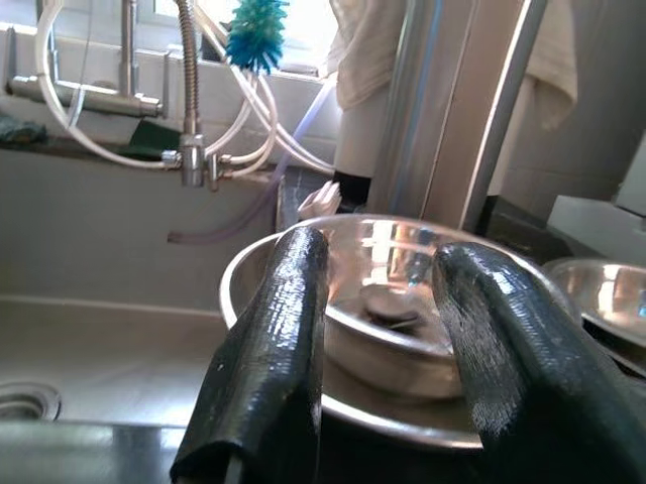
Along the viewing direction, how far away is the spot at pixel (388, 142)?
36 centimetres
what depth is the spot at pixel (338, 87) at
43 centimetres
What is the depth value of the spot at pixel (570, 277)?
26 centimetres
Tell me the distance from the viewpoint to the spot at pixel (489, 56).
32 centimetres
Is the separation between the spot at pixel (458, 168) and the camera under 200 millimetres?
No
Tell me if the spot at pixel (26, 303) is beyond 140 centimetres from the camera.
No
